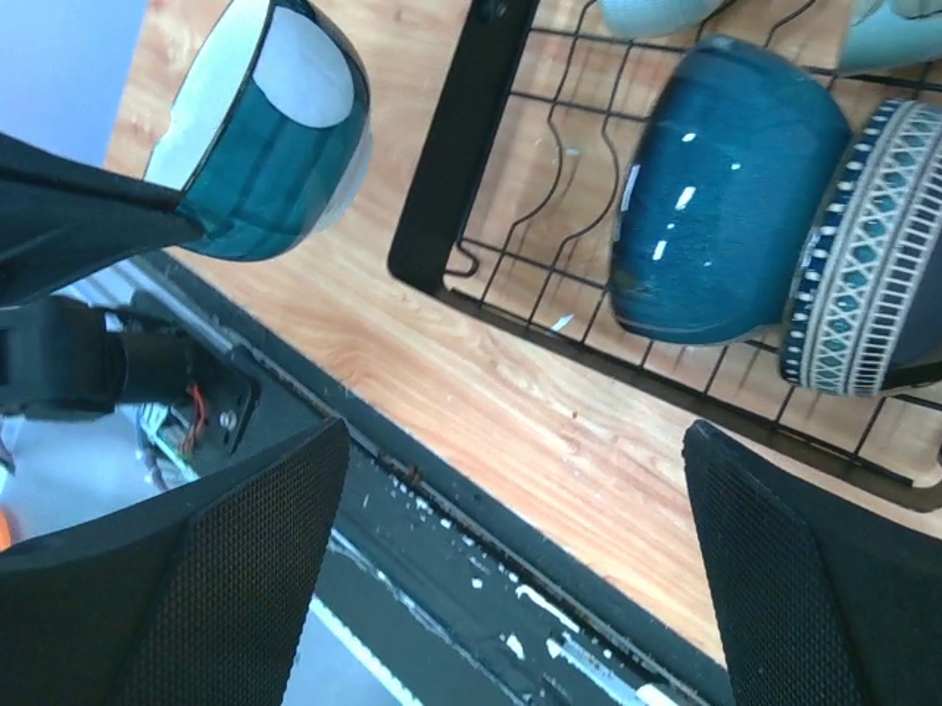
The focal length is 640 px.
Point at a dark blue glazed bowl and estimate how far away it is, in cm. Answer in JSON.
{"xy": [745, 136], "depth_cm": 20.2}
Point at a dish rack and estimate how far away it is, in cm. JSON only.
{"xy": [546, 94], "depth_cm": 38.5}
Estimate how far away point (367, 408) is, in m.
0.458
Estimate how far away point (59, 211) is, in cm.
20.1
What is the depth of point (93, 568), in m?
0.065
